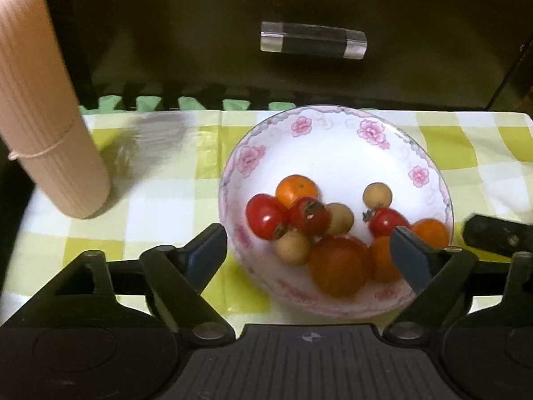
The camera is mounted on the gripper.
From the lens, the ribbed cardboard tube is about 15 centimetres away.
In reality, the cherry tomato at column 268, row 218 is 3 centimetres wide.
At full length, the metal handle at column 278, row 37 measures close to 9 centimetres.
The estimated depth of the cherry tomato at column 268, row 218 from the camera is 22 centimetres.
